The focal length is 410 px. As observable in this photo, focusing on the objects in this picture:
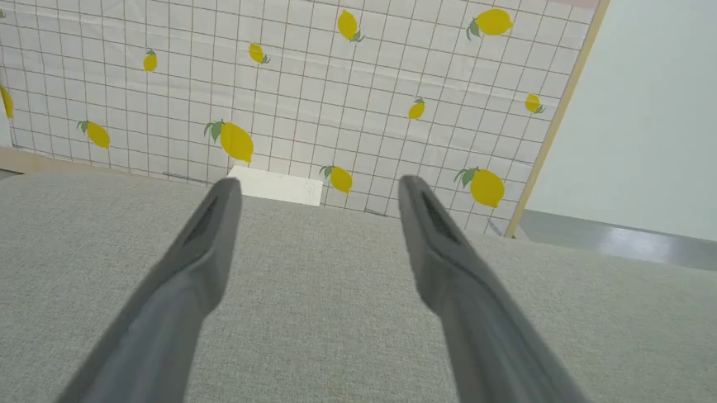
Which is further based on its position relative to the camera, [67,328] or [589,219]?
[589,219]

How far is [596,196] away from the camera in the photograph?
3.865 ft

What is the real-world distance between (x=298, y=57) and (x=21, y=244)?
62.5 cm

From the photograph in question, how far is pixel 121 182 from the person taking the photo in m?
0.404

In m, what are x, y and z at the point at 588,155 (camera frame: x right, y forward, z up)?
(0.592, 1.118, 0.123)

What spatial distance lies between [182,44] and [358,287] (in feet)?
2.279

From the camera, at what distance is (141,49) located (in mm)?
773

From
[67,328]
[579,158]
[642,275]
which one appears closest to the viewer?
[67,328]

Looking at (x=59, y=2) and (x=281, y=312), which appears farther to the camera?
(x=59, y=2)

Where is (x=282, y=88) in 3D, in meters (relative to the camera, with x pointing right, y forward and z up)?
(-0.161, 0.828, 0.241)

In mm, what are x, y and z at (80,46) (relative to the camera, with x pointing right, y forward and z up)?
(-593, 761, 329)

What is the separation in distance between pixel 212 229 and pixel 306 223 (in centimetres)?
31.4

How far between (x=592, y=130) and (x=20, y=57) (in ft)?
4.515

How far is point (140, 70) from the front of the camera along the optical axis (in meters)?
0.795

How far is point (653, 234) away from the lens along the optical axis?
124.7 cm

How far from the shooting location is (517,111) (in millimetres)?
871

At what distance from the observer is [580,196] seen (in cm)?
117.7

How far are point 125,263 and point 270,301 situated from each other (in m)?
0.115

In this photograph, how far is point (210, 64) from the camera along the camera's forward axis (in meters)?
0.795

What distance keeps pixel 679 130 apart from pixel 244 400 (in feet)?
4.123

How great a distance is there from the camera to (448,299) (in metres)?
0.082

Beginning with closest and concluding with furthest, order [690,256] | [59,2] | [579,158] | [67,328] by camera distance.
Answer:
[67,328] → [59,2] → [579,158] → [690,256]
